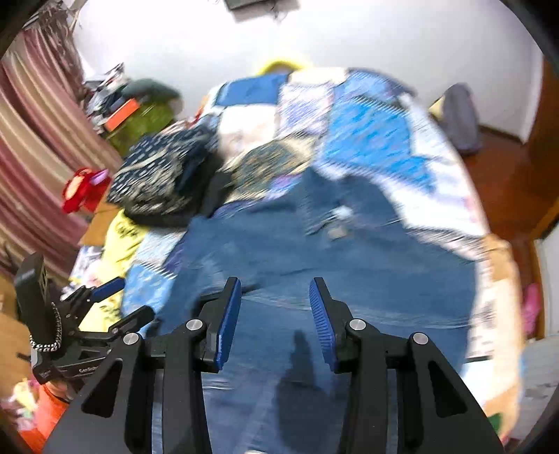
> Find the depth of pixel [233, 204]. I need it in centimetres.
Pixel [233, 204] has a depth from the camera of 42.6 centimetres.
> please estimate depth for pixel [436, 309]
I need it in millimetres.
The camera sees pixel [436, 309] at a depth of 210 millimetres.
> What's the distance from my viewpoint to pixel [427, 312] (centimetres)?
In this image, the depth of pixel [427, 312] is roughly 21.4 centimetres.
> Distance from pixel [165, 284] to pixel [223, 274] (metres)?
The Euclidean distance from pixel [223, 274] to pixel [165, 284] measures 0.177 metres.
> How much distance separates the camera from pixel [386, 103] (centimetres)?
The z-distance from the camera to pixel [386, 103] is 46.1 centimetres.
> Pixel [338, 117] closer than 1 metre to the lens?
Yes
